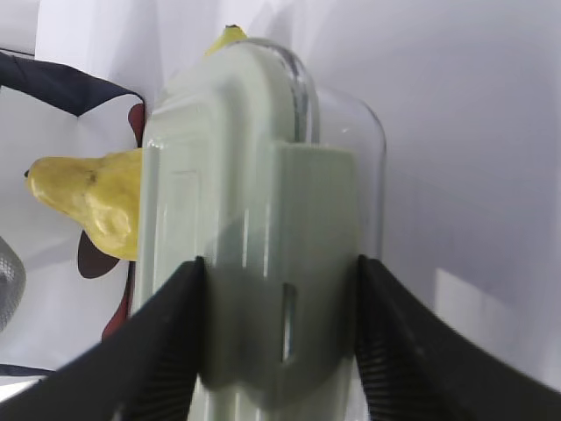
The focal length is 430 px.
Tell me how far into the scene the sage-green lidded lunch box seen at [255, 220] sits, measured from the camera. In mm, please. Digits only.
106

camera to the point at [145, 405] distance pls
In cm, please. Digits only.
6.4

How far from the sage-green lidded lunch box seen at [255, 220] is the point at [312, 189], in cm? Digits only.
1.6

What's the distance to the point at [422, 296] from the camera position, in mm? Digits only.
141

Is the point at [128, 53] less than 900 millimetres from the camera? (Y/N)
Y

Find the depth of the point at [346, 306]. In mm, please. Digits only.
110

